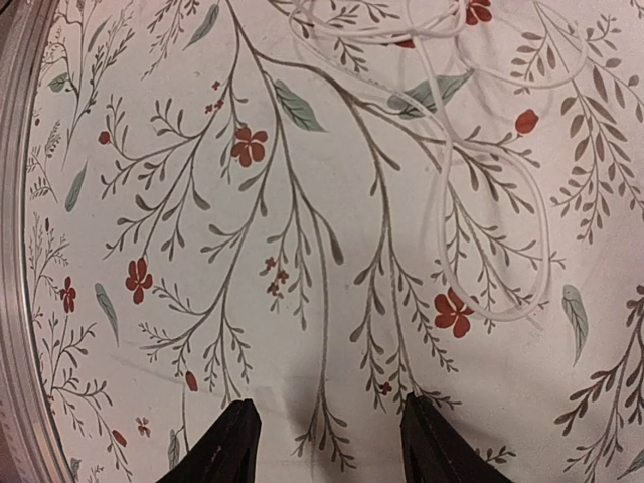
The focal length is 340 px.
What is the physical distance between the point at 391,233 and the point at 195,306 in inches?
2.97

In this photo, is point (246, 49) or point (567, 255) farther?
point (246, 49)

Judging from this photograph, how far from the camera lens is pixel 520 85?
9.0 cm

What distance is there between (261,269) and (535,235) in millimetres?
88

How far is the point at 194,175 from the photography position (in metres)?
0.124

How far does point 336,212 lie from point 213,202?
47 millimetres

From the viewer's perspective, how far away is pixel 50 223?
158 mm

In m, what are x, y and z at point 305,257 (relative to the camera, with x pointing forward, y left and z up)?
(0.109, 0.006, -0.006)

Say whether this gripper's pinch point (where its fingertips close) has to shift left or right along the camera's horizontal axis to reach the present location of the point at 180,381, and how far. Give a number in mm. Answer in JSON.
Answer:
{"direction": "left", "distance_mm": 58}

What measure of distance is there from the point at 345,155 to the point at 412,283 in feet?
0.146

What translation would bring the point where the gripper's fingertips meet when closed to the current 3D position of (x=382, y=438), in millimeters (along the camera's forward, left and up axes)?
(4, -18, -12)

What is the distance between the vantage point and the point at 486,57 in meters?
0.094

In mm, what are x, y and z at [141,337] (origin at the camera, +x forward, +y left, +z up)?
(129, 78, -42)

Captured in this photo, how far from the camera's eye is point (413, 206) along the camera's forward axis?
0.326 feet

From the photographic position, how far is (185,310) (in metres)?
0.122

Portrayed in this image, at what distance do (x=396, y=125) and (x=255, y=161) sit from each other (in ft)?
0.164

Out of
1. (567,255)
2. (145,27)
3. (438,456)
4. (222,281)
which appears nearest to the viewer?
(438,456)

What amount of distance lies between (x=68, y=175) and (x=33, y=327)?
0.339 ft

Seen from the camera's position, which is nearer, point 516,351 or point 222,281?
point 516,351

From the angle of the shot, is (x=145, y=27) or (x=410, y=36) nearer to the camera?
(x=410, y=36)

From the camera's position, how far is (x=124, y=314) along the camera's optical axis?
0.133 metres

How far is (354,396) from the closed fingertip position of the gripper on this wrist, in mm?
12

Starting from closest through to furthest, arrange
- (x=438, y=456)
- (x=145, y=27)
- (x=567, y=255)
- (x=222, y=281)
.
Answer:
(x=438, y=456), (x=567, y=255), (x=222, y=281), (x=145, y=27)

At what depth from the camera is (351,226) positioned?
0.105 metres

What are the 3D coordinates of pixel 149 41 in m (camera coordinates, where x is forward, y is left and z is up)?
(0.142, 0.090, 0.103)

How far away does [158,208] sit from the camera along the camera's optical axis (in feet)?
0.424

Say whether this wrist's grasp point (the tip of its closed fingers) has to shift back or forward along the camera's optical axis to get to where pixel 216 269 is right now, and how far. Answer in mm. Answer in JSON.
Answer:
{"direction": "forward", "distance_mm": 25}
